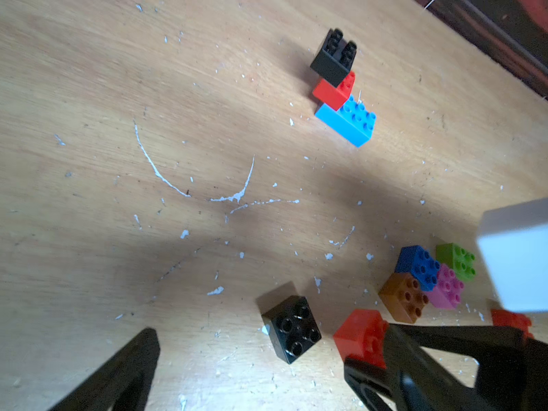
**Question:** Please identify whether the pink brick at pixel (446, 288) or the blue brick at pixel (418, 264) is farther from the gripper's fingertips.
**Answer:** the pink brick

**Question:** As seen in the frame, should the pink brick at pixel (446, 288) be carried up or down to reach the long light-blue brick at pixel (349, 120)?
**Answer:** up

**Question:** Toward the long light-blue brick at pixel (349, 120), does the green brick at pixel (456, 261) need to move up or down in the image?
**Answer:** up

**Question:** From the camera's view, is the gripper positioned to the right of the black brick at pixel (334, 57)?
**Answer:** no

